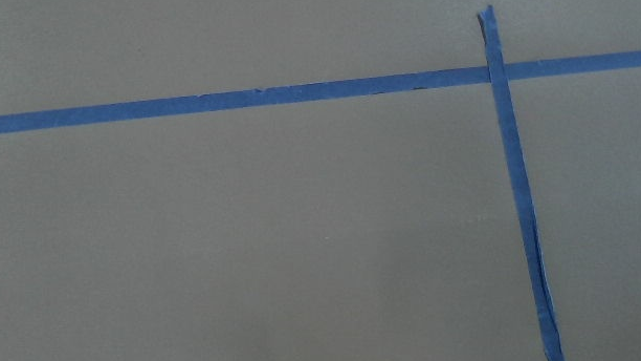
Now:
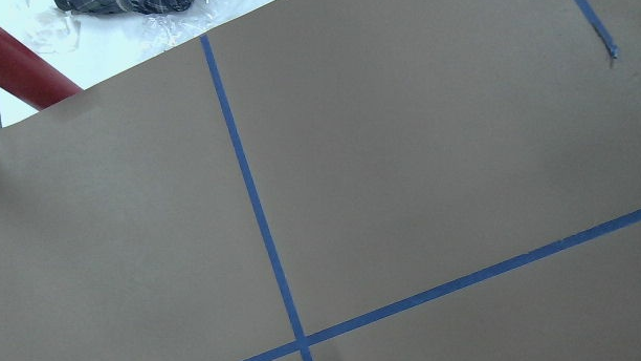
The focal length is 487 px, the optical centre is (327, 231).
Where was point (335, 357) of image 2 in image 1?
out of view
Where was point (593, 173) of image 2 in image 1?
[348, 2]
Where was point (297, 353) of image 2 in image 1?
out of view
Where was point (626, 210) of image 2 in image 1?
[377, 72]
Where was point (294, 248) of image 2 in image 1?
out of view
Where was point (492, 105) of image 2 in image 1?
out of view
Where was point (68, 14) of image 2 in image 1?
out of view
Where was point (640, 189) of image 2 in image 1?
[408, 47]
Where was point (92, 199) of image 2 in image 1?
out of view
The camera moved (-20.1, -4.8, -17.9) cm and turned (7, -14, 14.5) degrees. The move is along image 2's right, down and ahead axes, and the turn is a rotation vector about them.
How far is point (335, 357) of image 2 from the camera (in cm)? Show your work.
Match in image 1: out of view, so can't triangulate
Depth by eye ~ 47.4 cm
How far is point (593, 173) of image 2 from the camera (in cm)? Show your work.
Match in image 1: (348, 2)
Lens distortion: small
Without the rotation = (348, 2) rotated by (-7, 14, -14.5) degrees = (415, 53)
Shift in x = 415 - 593 = -178 px
Pixels from centre = 415 - 327 = 88 px
Depth = (focal length * move right - pixels from centre * move ahead) / shift = (487 * (-20.1) - 88 * (-17.9)) / (-178) = (-9788.7 - (-1575.2)) / (-178) = -8213.5 / (-178) = 46.1 cm
